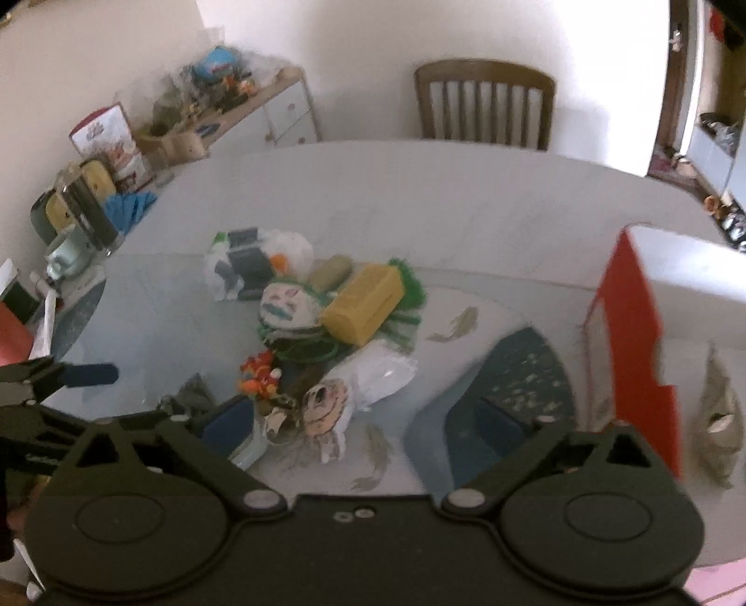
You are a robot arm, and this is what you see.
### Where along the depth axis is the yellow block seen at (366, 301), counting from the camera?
Looks like 27 cm.

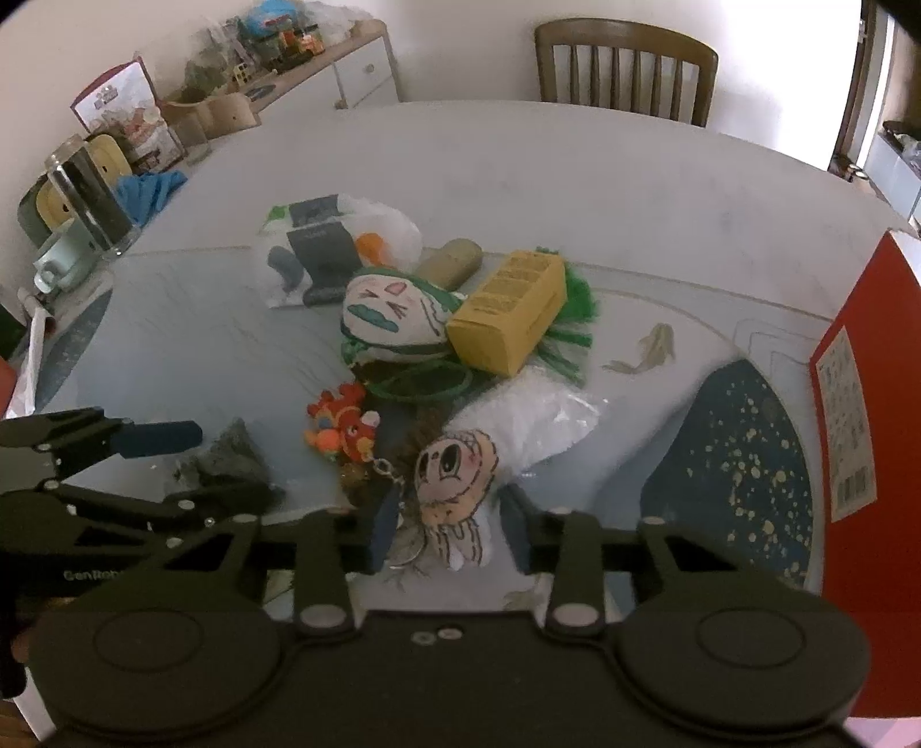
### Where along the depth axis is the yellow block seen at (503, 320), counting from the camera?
Looks like 19 cm.

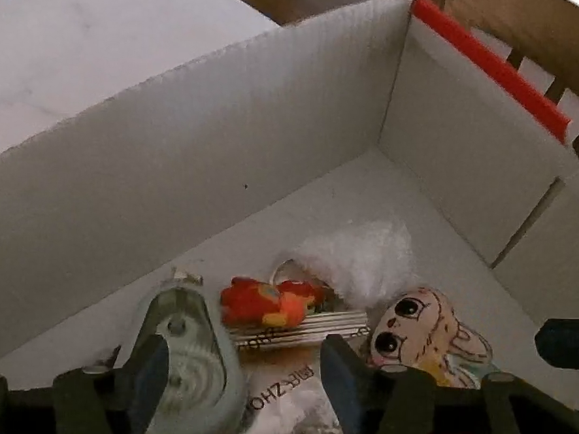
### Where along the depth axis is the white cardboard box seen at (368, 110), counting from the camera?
Looks like 25 cm.

